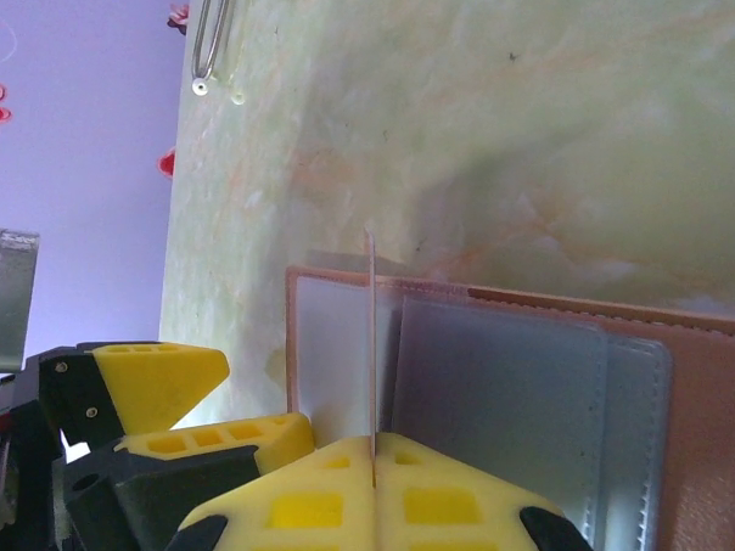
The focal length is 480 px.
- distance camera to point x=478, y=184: 11.6 centimeters
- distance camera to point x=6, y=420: 16.1 centimeters
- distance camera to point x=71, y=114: 53.0 centimeters
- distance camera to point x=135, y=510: 11.8 centimeters
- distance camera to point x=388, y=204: 15.0 centimeters
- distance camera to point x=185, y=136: 46.7 centimeters
